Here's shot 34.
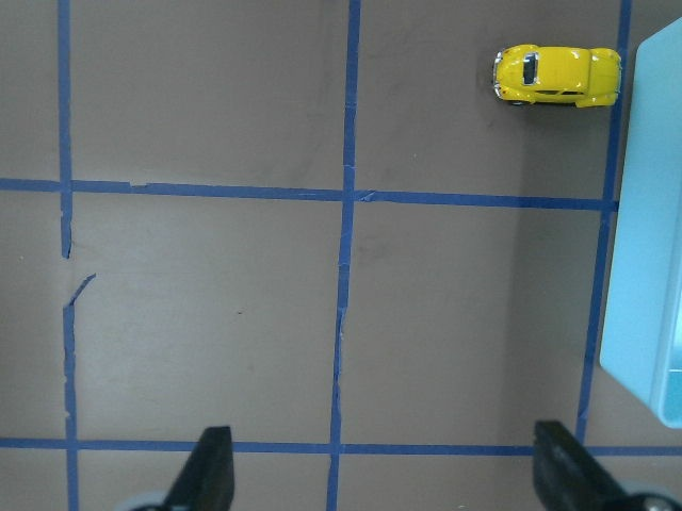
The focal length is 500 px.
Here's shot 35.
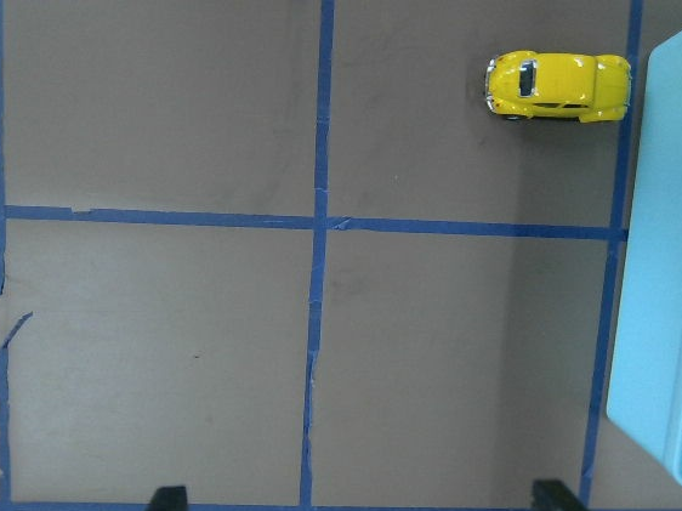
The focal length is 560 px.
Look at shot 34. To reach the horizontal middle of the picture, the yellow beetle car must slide left.
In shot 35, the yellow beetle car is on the right.
